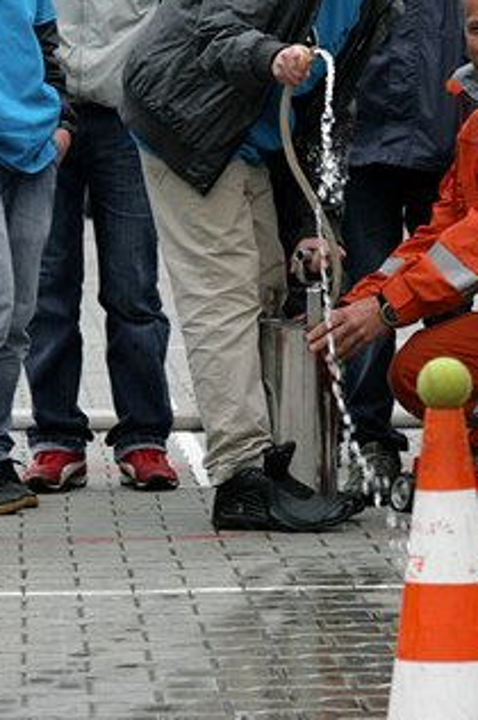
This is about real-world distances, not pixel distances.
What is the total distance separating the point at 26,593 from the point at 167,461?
2.16 metres

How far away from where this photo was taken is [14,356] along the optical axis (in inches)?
332

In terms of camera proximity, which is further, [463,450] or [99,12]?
[99,12]

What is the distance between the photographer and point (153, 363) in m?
8.82

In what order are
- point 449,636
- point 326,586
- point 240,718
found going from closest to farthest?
point 449,636 → point 240,718 → point 326,586

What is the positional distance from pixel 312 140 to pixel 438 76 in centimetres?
59

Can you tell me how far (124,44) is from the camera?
28.2ft

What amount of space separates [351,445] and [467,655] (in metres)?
2.85

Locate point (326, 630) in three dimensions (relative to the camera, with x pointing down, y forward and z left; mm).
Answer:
(599, 6430, -195)

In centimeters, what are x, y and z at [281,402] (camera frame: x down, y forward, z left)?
(12, 791, -12)

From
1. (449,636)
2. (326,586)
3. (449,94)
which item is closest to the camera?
(449,636)

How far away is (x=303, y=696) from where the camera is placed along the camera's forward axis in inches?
228

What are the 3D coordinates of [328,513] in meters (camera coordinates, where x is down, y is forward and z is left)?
(0.42, 7.83, -0.24)

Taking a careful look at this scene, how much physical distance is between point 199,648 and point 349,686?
19.6 inches

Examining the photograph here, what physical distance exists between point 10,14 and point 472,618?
3.84 metres

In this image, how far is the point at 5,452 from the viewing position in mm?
8463

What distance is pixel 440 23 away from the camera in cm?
841

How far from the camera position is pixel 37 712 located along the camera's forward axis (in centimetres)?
568

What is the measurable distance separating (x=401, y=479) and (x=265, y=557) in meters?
0.75

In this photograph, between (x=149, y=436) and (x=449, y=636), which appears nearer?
(x=449, y=636)

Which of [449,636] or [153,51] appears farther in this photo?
[153,51]

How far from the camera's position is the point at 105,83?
8.57 m

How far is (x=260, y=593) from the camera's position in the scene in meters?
6.89
